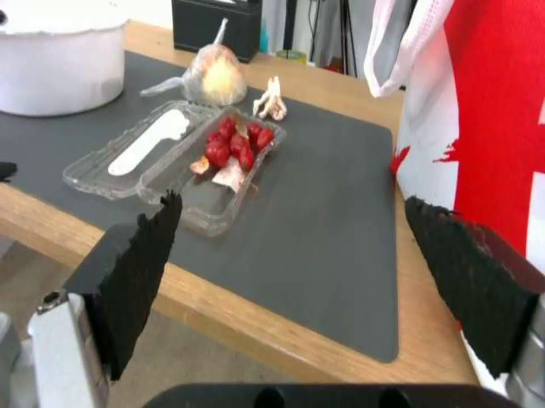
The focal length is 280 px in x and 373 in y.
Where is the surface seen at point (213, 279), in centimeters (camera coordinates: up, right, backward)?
(-5.3, -5.6, -25.6)

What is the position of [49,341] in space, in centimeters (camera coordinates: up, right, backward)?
(-2.4, -5.2, -6.4)

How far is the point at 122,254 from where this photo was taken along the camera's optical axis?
0.273ft

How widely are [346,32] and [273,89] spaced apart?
2605mm

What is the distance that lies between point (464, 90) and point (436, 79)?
0.122 feet

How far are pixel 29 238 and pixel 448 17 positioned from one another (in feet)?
1.331

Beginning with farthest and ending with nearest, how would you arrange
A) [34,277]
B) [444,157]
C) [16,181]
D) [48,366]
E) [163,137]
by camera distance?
[34,277] > [163,137] > [16,181] > [444,157] > [48,366]

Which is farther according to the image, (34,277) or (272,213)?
(34,277)

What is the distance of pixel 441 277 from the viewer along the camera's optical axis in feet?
0.338

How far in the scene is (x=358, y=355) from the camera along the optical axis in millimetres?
228

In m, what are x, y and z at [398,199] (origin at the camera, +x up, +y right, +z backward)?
(0.005, 0.174, -0.380)

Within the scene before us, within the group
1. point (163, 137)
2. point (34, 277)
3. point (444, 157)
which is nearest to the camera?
point (444, 157)

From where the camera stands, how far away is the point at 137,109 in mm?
451

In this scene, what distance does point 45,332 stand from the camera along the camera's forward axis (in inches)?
2.55

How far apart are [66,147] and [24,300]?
3.244 ft

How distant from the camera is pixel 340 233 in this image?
1.044 feet

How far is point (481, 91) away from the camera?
0.181m

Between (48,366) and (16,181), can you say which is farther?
(16,181)

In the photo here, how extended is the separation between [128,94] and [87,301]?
1.599 feet

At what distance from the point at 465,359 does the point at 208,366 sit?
0.864 m

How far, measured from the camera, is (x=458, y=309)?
96 mm

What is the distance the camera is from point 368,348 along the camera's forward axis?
0.231 m

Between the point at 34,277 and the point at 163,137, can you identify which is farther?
the point at 34,277
